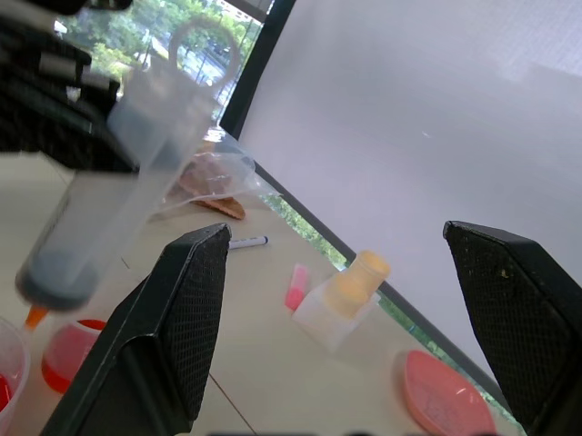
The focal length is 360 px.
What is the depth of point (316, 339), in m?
0.484
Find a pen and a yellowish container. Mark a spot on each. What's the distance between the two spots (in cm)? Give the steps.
Pen: pixel (246, 242), depth ≈ 60.6 cm
Yellowish container: pixel (346, 294), depth ≈ 49.3 cm
Difference in the image plane ≈ 16.2 cm
Depth difference = 60.6 − 49.3 = 11.3 cm
Distance = √(difference in the image plane² + depth difference²) = √(16.2² + 11.3²) = 19.8 cm
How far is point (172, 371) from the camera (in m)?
0.062
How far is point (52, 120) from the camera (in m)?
0.156
